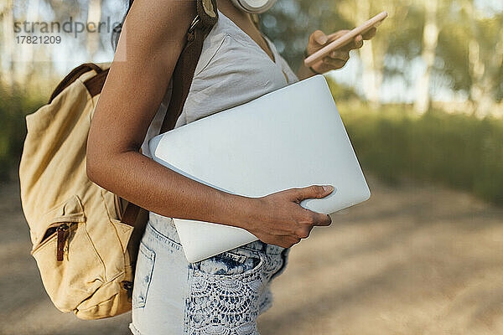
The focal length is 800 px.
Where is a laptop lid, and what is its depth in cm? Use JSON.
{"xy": [263, 157], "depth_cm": 123.4}
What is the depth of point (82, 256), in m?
1.416
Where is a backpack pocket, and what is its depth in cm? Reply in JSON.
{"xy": [68, 256], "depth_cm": 141.8}
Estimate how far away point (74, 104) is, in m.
1.471
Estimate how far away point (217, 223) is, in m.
1.210
